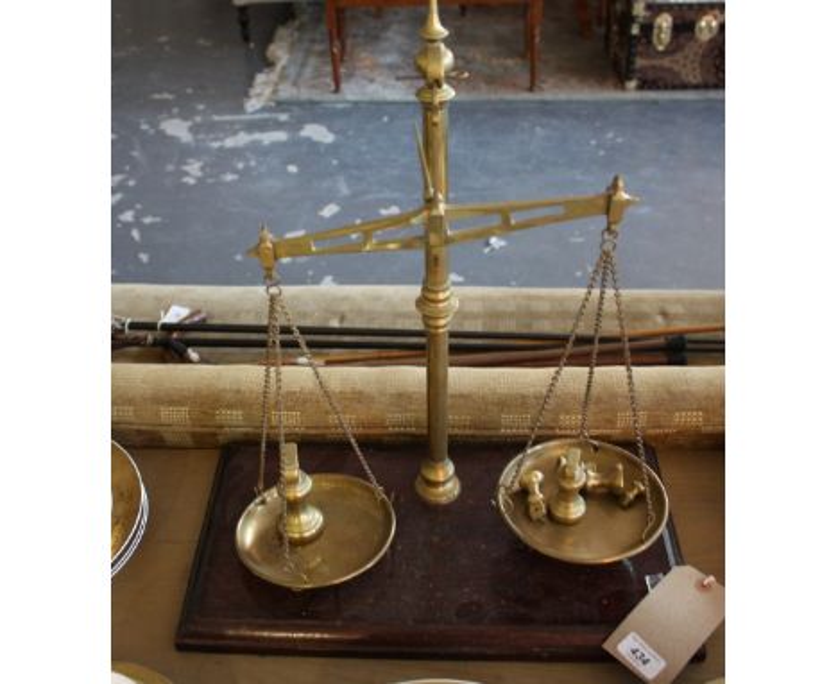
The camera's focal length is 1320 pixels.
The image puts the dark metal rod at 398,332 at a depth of 1.69 m.
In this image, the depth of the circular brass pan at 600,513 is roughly 1.30 m.
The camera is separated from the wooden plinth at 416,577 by 1.28 m.
